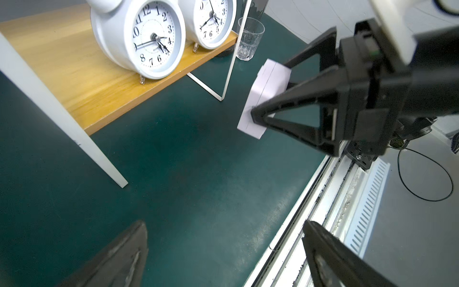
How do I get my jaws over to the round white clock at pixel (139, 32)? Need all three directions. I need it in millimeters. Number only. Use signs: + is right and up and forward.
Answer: (-85, 105, 120)
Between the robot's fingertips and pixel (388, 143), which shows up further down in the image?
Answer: the robot's fingertips
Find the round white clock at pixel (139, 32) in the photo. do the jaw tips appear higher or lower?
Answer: lower
